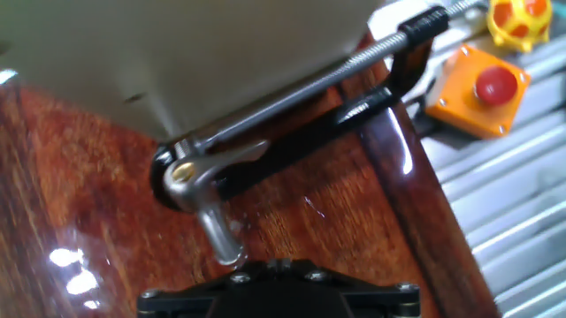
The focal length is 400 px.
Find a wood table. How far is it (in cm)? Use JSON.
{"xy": [80, 168], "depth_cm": 44.1}
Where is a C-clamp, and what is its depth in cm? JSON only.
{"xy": [355, 104], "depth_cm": 41.4}
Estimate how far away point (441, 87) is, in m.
0.405
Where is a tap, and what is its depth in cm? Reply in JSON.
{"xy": [205, 196], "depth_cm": 26.8}
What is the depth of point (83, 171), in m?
0.441
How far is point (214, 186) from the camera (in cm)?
27.7
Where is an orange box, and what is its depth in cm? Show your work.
Pixel: (478, 93)
Endpoints: (461, 129), (493, 57)
Size in the image = √((493 - 461)² + (129 - 57)²) = 79 px
Real size ≈ 7.7 cm
Depth = focal length · real size / size in the image = 400 · 7.7 / 79 = 39.0 cm
